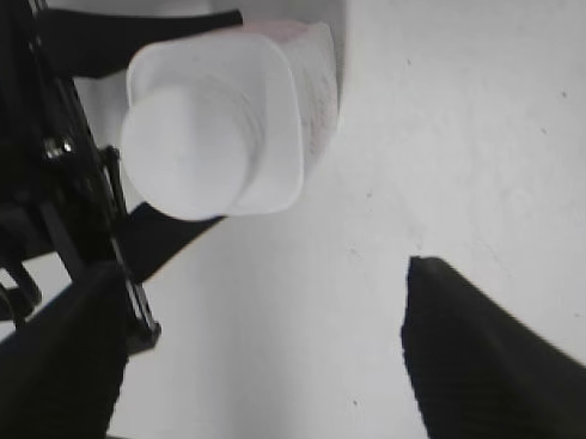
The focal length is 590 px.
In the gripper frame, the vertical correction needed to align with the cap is 14 millimeters up.
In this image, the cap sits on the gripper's left.
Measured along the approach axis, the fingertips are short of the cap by 48 millimeters.
